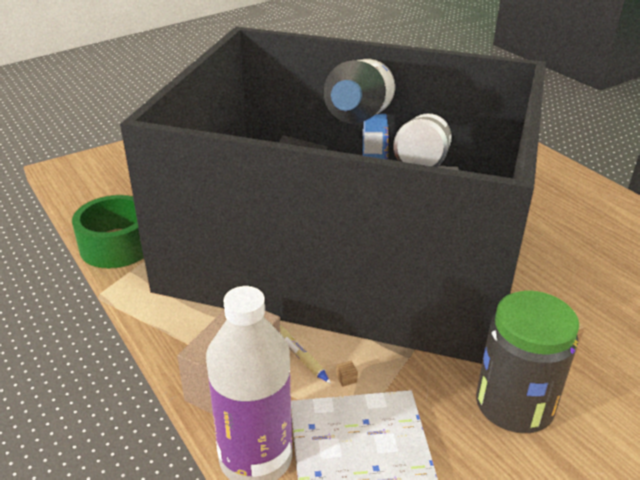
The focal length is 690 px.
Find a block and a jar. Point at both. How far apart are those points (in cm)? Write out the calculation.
Block: at (347, 373), depth ~ 69.0 cm
Jar: at (527, 361), depth ~ 59.4 cm
Offset in the image plane ~ 15.4 cm
Depth offset = 69.0 - 59.4 = 9.6 cm
Total distance = sqrt(offset in the image plane**2 + depth offset**2) = sqrt(15.4**2 + 9.6**2) = 18.1 cm
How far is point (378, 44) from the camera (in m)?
0.87
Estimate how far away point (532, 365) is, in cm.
59.4
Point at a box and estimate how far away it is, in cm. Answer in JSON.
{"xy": [376, 137], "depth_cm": 81.7}
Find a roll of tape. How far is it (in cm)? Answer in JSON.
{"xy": [107, 220], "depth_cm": 90.5}
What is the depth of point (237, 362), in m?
0.53
